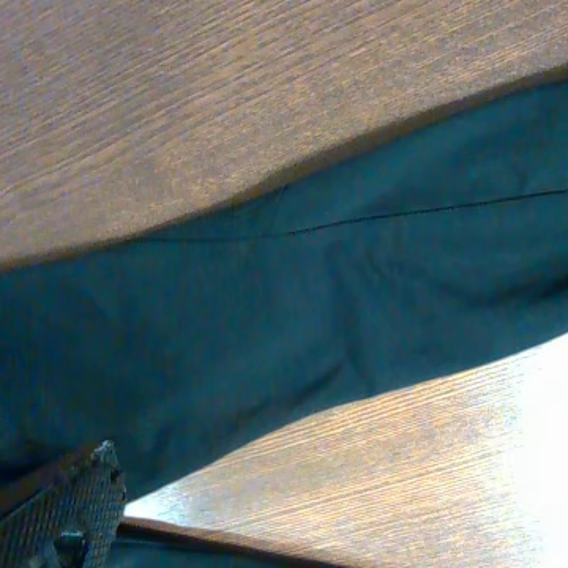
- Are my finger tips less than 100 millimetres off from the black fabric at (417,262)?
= No.
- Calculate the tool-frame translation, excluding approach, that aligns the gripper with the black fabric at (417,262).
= Right 32 millimetres, then down 38 millimetres.
